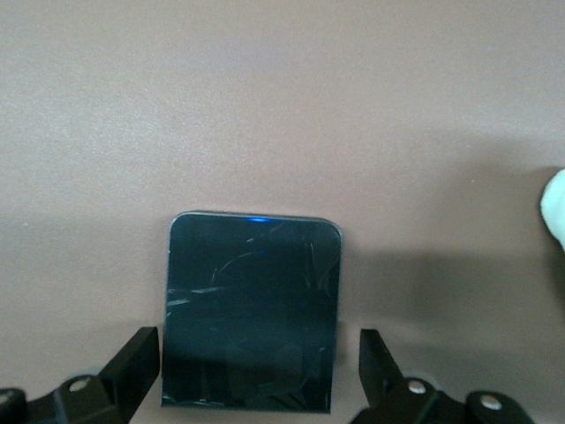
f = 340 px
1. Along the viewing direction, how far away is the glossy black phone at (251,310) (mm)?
146 millimetres.
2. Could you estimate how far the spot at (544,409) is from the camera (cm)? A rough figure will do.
Around 16 centimetres.
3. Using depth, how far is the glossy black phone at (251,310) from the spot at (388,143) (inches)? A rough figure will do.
The distance is about 4 inches.
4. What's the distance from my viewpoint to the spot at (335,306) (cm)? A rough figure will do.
15 centimetres or so.
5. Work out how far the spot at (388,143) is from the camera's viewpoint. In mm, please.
The depth is 156 millimetres.
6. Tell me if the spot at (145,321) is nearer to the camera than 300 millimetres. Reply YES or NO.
YES
